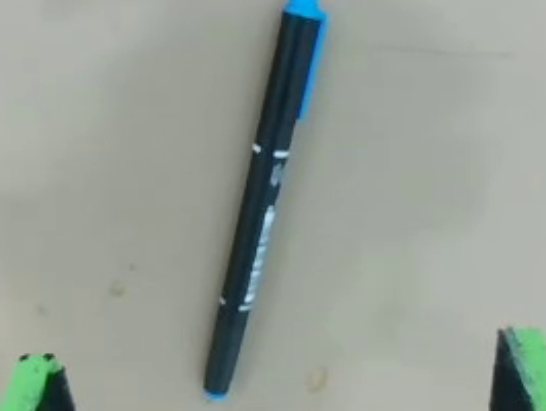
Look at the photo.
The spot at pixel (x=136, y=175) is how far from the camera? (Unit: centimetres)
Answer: Approx. 20.4 centimetres.
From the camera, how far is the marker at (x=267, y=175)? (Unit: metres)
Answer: Approx. 0.202 metres.
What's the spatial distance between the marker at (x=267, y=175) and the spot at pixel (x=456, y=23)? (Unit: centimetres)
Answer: Approx. 6.8 centimetres.
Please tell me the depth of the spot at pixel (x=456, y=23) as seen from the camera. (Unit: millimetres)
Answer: Approx. 202 millimetres.
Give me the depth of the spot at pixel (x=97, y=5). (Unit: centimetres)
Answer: Approx. 18.2 centimetres.
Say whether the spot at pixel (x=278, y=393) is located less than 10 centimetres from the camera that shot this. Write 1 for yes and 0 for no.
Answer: 0
